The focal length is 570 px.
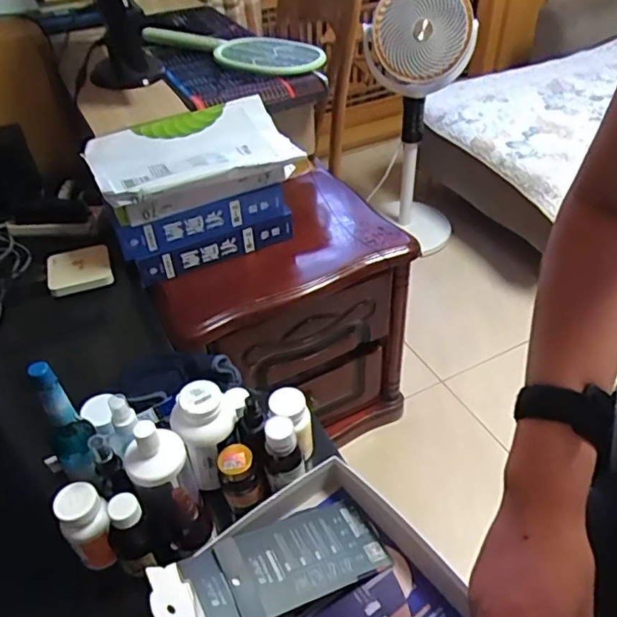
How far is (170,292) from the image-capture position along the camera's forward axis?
1066 mm

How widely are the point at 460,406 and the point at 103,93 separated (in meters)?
1.101

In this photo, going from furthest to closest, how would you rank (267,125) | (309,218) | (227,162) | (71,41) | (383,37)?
1. (383,37)
2. (71,41)
3. (309,218)
4. (267,125)
5. (227,162)

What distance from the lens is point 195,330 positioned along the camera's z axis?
95.4cm

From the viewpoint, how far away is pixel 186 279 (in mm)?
1064

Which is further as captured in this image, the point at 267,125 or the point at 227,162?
the point at 267,125

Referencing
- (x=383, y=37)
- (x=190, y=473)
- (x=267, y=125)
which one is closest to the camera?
(x=190, y=473)

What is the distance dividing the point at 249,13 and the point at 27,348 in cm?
150.9

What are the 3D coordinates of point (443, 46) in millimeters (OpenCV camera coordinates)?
(384, -748, 1617)

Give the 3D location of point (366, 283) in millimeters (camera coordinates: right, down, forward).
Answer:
(114, -49, 1111)

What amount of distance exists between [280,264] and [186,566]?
0.719 m

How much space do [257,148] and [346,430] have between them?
0.704 meters

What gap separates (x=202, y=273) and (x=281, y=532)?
57.5 centimetres

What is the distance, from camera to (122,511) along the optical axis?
1.840ft

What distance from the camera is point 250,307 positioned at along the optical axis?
3.250ft

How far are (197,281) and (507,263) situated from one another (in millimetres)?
1192

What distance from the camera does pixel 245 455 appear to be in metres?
0.645

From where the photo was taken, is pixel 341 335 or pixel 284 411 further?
pixel 341 335

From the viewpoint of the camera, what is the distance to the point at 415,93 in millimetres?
1737

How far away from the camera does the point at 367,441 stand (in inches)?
54.76

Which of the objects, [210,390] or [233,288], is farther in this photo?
[233,288]

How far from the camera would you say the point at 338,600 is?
0.599 meters

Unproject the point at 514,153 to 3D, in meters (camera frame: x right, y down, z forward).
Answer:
(0.617, -0.465, 1.700)
